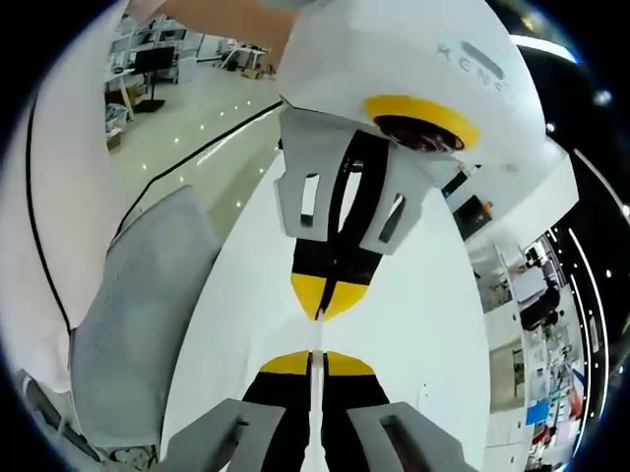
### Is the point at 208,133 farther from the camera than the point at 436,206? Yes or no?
yes

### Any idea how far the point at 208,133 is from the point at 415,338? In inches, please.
114 in

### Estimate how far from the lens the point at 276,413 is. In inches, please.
2 in

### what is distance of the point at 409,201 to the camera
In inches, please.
4 in

